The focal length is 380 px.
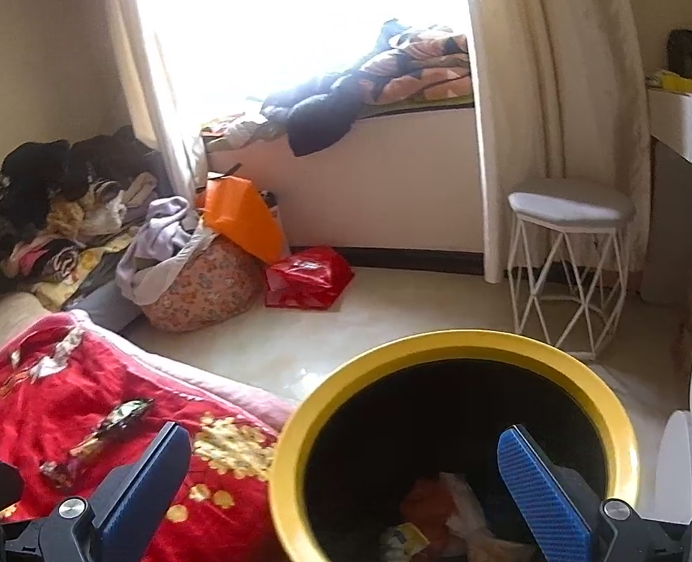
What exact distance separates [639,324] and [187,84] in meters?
2.21

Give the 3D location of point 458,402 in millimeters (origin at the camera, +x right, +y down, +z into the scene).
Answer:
(112, 118, 351)

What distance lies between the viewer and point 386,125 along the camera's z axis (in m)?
1.30

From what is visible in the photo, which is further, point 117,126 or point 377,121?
point 117,126

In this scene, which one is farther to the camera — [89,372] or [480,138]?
[480,138]

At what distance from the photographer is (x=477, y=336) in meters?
0.34

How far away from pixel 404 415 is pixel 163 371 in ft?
1.01

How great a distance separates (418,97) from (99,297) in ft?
5.17

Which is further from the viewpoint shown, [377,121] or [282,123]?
[282,123]

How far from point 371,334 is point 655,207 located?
1.04 m

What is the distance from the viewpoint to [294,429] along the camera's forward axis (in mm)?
280

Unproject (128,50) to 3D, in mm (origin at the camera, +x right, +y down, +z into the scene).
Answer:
(-1096, -1224, 1458)

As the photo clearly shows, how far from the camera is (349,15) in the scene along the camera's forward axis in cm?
135.7

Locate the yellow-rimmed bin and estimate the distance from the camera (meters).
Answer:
[323, 406], 0.303 meters

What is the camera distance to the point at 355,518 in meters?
0.33

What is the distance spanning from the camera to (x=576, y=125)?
899 millimetres

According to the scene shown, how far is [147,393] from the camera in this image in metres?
0.38

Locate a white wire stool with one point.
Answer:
[571, 263]

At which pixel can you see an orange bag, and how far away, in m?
(245, 223), 1.505 m

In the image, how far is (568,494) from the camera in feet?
0.22
